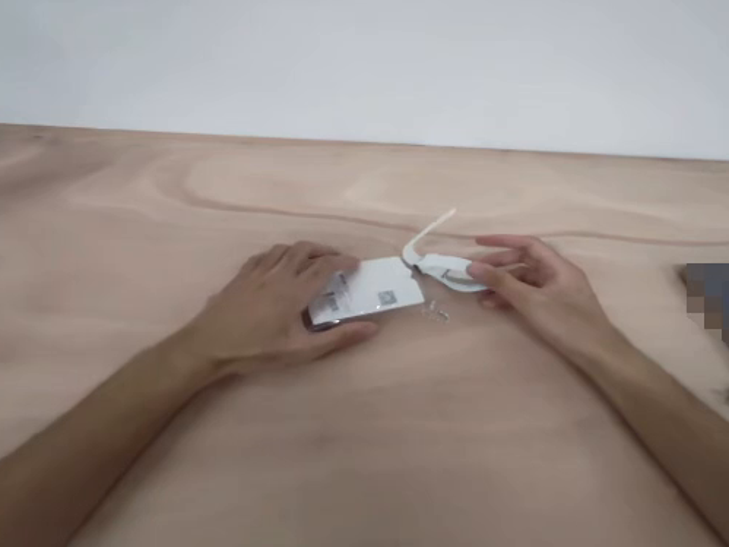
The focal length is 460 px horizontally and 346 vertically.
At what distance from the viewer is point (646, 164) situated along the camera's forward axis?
0.58 m

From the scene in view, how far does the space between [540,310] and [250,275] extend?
0.706 feet

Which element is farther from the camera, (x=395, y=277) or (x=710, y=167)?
(x=710, y=167)

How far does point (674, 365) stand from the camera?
39.0cm

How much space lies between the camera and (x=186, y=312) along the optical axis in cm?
39.8

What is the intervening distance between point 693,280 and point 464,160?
0.30m

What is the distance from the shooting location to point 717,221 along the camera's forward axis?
49.9 cm

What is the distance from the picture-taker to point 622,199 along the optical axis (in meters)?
0.52

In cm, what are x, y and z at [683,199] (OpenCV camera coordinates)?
(38.5, -11.5, 52.6)

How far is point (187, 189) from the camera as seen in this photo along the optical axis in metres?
0.49

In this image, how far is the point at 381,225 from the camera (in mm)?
471

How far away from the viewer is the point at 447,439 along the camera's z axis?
34.0 cm

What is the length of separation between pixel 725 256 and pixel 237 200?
0.51 metres

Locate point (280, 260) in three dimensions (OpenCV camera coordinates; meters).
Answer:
(-0.065, -0.015, 0.368)

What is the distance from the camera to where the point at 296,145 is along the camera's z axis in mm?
556

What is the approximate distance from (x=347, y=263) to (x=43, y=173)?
370mm

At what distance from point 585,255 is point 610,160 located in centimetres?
25.8

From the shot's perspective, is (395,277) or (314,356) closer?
(314,356)

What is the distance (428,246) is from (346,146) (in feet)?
0.76

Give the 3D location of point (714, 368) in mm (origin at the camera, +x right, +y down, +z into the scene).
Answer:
(277, 97, 385)
